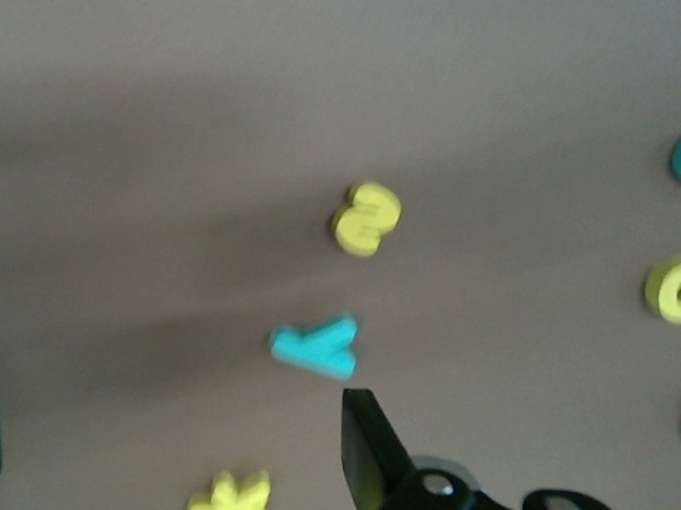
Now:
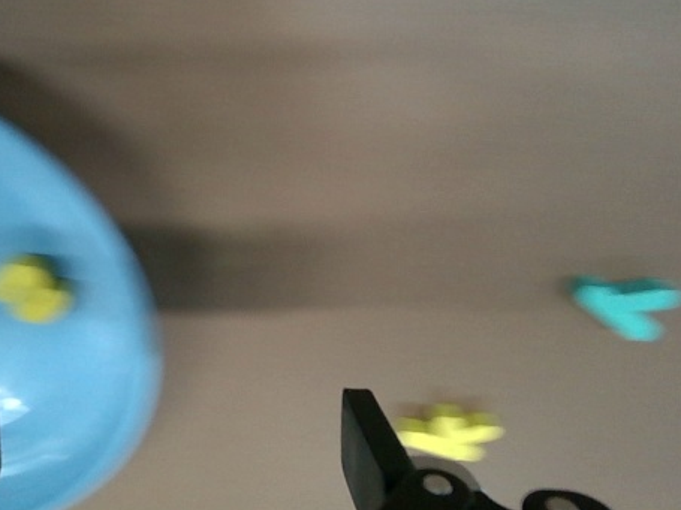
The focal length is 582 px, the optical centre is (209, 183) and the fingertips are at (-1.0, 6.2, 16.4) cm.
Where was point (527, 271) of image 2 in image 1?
[222, 340]
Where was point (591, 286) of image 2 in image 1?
[283, 338]
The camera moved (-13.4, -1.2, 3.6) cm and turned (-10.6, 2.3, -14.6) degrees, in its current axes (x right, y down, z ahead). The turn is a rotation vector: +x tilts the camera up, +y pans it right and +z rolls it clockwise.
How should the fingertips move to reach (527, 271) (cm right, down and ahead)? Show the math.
Same point in image 1: (222, 340)
Lens distortion: small
Without the rotation = (222, 340) rotated by (10.6, -2.3, 14.6) degrees = (173, 225)
Disparity in x = 173 − 527 = -354 px
Pixels from centre = 173 − 209 = -36 px
Depth = (focal length × move right − pixels from centre × move ahead) / disparity = (582 × (-13.4) − (-36) × 3.6) / (-354) = (-7798.8 − (-129.6)) / (-354) = -7669.2 / (-354) = 21.7 cm
Right of the camera = (x − centre x) × depth / focal length = (527 − 209) × 21.7 / 582 = 11.9 cm
Down from the camera = (y − centre y) × depth / focal length = (271 − 183) × 21.7 / 582 = 3.3 cm
From the fingertips = (right, down, depth) − fingertips = (11.9, 3.3, 21.7) − (-1.0, 6.2, 16.4) = (12.9, -2.9, 5.3) cm
Would the fingertips close on that exact spot? no
